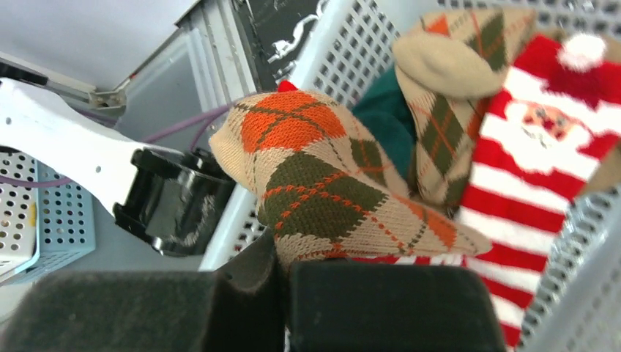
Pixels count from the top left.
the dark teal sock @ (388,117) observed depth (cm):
22.7
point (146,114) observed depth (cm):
49.6
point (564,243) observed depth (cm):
22.3
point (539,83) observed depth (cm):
19.6
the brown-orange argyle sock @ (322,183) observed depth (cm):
9.8
